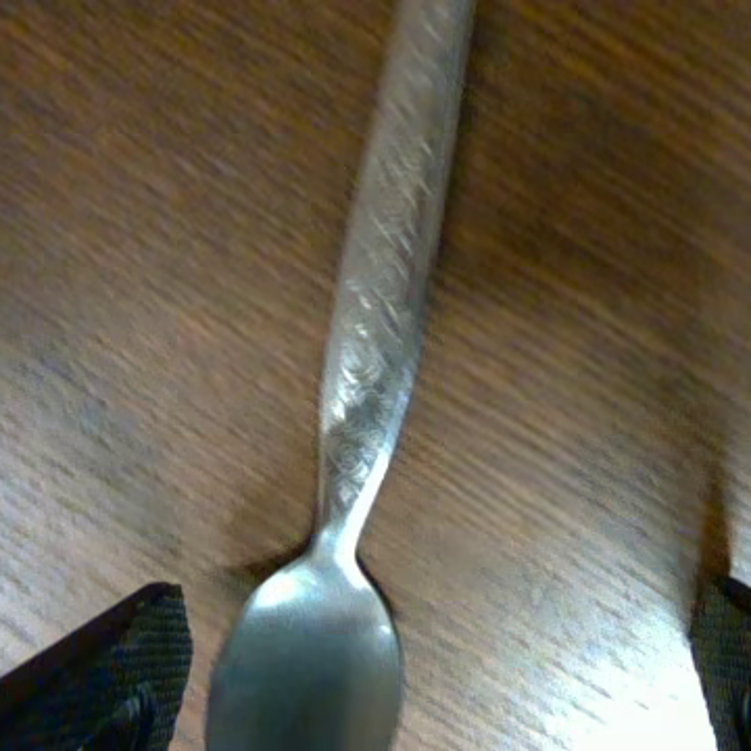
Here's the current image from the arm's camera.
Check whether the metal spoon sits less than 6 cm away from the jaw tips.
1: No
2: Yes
2
